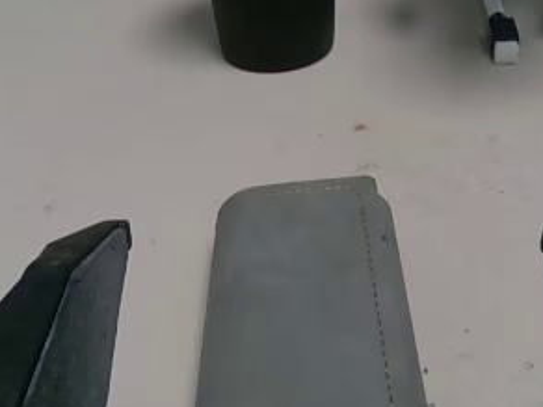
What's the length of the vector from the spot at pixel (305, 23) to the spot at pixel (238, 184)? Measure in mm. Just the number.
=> 103
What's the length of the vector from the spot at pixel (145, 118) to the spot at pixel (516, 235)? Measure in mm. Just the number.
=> 176
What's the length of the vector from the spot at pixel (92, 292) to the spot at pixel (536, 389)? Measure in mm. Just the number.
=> 147
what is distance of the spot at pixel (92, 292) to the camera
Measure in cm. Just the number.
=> 10.3
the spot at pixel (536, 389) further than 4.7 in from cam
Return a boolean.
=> true
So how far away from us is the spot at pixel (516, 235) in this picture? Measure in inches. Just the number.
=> 10.0
